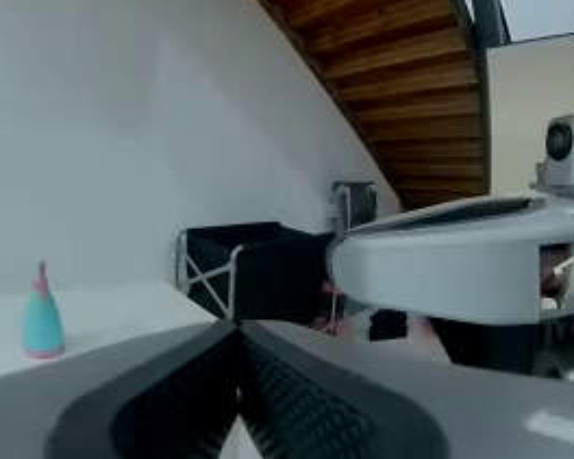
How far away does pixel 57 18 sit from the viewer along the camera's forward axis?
3.654ft

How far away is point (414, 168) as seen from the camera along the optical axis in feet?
10.502

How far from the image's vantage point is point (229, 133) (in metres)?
1.975

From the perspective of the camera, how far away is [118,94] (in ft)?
4.685

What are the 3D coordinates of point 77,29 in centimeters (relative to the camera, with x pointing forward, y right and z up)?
(119.6, -101.5, 95.2)

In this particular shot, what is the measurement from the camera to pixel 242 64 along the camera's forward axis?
6.404 ft

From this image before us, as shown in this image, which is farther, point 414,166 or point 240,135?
point 414,166

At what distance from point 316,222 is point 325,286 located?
0.718 metres

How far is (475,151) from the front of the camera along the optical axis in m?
2.657

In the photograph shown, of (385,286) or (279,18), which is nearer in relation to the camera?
(385,286)

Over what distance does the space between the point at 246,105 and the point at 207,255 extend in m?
1.047

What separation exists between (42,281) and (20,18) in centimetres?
138.6

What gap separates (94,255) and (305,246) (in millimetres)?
1116

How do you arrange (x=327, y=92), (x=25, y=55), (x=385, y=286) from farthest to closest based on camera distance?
1. (x=327, y=92)
2. (x=25, y=55)
3. (x=385, y=286)

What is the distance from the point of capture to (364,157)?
10.338 feet

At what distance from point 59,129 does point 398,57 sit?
7.067 ft

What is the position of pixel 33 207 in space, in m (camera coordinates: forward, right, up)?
(1.248, -1.158, 0.058)

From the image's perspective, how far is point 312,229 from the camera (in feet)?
8.826

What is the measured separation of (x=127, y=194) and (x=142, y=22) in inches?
37.57

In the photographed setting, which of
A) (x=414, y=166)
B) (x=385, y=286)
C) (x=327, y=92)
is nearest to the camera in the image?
(x=385, y=286)

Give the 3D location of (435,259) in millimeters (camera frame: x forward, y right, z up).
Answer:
(110, 50, -11)

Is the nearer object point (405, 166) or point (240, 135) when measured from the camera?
point (240, 135)

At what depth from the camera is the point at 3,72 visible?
1.010m
